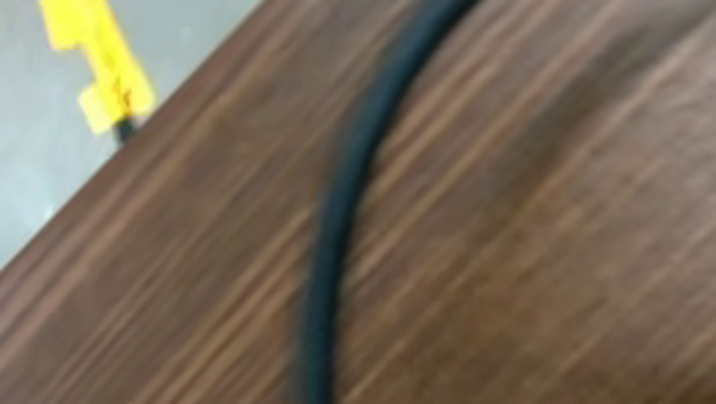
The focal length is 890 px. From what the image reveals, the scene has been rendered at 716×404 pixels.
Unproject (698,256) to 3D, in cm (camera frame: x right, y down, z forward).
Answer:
(4.3, 0.7, 10.8)

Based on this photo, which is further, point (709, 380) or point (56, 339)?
point (56, 339)

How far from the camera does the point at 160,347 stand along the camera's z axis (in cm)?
12.8

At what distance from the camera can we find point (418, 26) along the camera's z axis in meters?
0.113

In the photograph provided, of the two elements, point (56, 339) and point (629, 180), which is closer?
point (629, 180)

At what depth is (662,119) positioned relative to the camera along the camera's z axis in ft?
0.353

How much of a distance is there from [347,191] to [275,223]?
11mm

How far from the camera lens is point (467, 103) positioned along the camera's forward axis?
0.114 metres

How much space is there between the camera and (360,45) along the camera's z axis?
0.116m

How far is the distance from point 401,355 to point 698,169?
4.6 cm

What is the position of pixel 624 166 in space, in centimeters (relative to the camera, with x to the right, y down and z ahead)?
(3.4, -0.5, 10.9)

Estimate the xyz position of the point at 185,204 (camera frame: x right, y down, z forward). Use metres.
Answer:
(-0.023, 0.000, 0.125)

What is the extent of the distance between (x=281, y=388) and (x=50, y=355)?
0.111 feet

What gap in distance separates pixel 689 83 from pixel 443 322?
44 millimetres

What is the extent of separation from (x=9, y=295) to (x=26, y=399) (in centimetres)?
1.5

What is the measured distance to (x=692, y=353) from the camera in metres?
0.110

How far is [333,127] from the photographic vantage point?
11.8 cm

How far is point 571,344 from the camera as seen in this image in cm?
11.3

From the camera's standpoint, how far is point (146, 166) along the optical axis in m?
0.126

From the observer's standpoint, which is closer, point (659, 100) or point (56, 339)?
point (659, 100)
